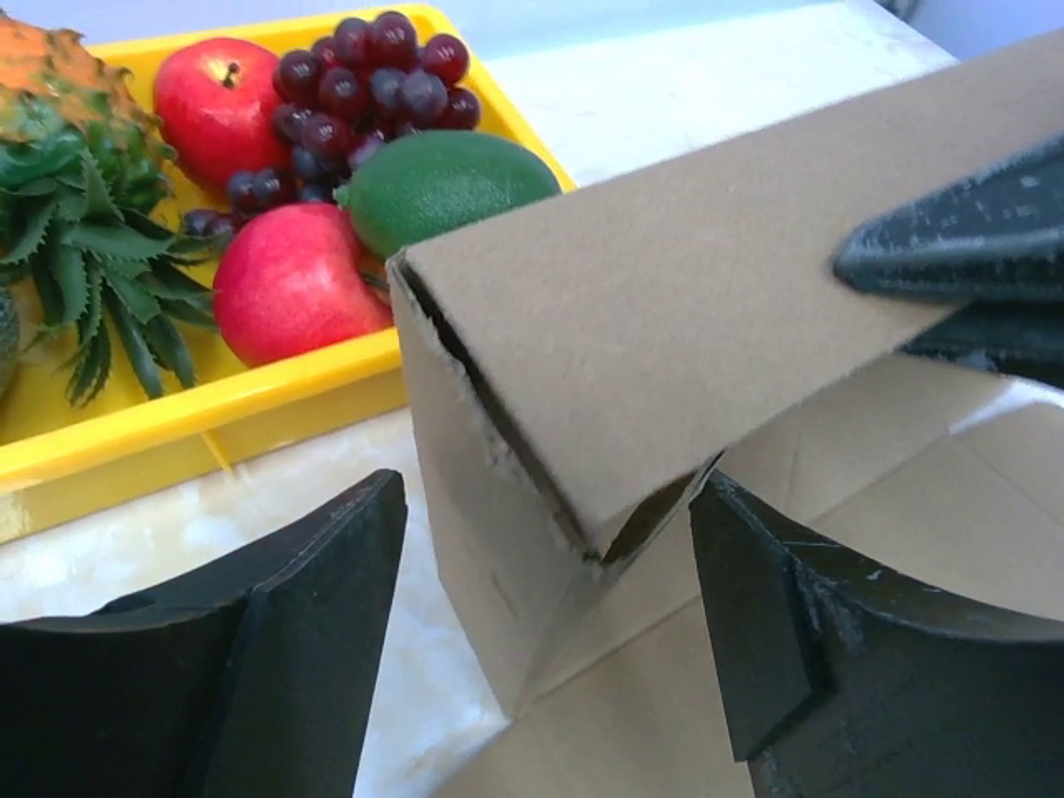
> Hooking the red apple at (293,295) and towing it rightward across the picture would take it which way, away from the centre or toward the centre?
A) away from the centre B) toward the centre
B
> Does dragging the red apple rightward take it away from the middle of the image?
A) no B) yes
A
